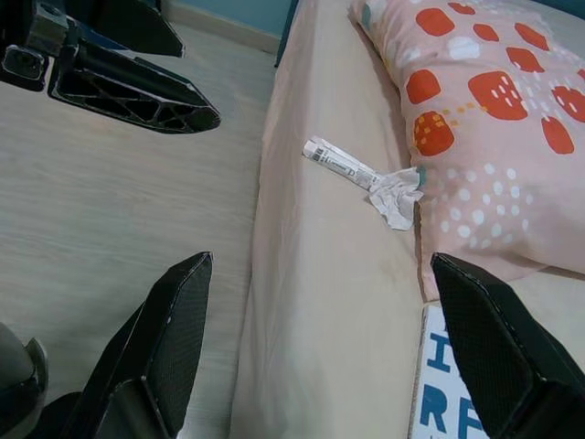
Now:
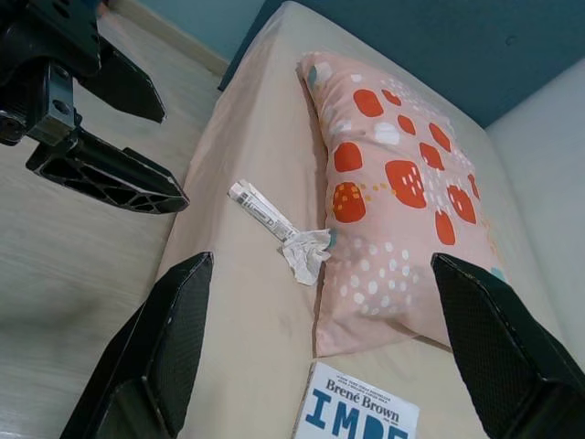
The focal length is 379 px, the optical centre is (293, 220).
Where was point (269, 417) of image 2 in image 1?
[387, 365]
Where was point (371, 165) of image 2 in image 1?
[451, 86]
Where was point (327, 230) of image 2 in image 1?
[414, 169]
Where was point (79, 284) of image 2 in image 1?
hidden
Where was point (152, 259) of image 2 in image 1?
[247, 241]
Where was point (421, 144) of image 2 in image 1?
[509, 49]
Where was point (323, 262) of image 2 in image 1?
[416, 203]
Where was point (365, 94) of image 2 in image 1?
[429, 13]
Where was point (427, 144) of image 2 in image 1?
[516, 48]
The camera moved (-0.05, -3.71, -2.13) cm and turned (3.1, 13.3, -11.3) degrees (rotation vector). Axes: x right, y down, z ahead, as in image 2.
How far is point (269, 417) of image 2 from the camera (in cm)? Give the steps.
In image 1: (387, 365)
Lens distortion: small
Without the rotation = (387, 365) rotated by (-3.1, -13.3, 11.3) degrees = (267, 393)
Shift in y = 393 − 417 = -24 px
Pixels from centre = 393 − 220 = 173 px
Depth = (focal length × move down − pixels from centre × move ahead) / shift = (379 × (-3.71) − 173 × (-2.13)) / (-24) = (-1406.09 − (-368.49)) / (-24) = -1037.6 / (-24) = 43.2 cm
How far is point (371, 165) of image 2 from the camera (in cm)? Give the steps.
In image 1: (451, 86)
Lens distortion: small
Without the rotation = (451, 86) rotated by (-3.1, -13.3, 11.3) degrees = (373, 139)
Shift in y = 139 − 165 = -26 px
Pixels from centre = 139 − 220 = -81 px
Depth = (focal length × move down − pixels from centre × move ahead) / shift = (379 × (-3.71) − (-81) × (-2.13)) / (-26) = (-1406.09 − 172.53) / (-26) = -1578.62 / (-26) = 60.7 cm
